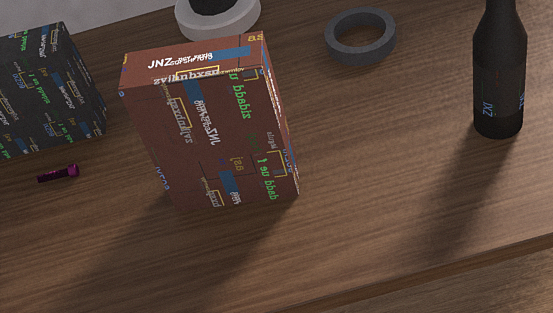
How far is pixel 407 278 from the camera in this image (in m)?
0.85

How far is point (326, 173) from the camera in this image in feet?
3.15

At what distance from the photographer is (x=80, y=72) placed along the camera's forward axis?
3.404ft

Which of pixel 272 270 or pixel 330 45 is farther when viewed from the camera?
pixel 330 45

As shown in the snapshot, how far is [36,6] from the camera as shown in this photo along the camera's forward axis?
144.9 centimetres

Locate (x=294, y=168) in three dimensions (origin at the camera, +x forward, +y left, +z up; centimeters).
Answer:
(93.9, -2.2, -1.5)

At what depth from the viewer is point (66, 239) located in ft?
3.20

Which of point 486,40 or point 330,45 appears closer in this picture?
point 486,40

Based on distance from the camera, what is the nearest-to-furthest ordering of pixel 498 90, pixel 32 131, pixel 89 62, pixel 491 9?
pixel 491 9 < pixel 498 90 < pixel 32 131 < pixel 89 62

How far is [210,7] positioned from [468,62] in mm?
393

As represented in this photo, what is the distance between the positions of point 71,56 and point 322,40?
0.36 metres

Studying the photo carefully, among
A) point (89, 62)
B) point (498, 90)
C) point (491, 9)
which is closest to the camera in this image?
point (491, 9)

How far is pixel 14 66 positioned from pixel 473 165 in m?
0.59

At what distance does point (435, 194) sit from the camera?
35.69 inches

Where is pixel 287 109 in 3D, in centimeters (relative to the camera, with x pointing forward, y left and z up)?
(105.1, -1.5, 6.4)

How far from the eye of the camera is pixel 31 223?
3.299 ft

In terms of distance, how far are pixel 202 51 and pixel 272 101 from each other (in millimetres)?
92

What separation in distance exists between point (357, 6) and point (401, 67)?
0.16 meters

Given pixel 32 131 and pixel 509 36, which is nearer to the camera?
pixel 509 36

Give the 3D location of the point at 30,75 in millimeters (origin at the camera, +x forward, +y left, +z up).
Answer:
(998, 322, 105)

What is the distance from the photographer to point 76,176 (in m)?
1.04

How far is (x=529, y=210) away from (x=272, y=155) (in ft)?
0.98

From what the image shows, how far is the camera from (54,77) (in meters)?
1.00
